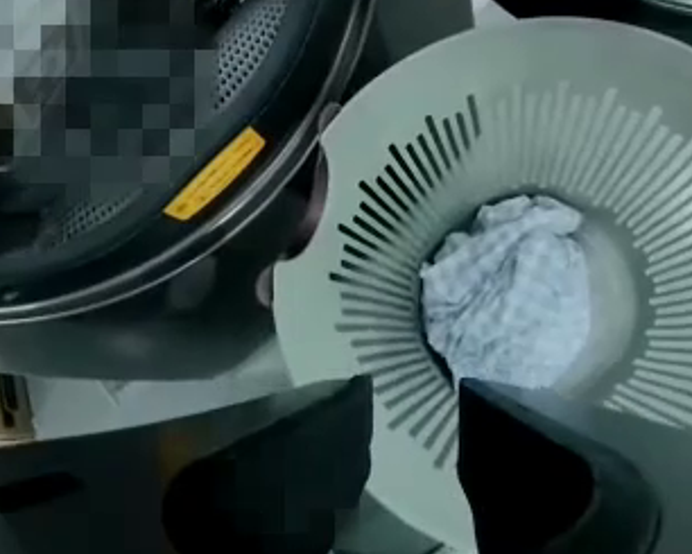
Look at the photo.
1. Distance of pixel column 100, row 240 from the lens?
About 26.9 cm.
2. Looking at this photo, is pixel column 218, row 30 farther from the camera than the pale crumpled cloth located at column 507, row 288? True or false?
False.
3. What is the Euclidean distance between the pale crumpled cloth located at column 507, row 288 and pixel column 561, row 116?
About 17.3 cm.
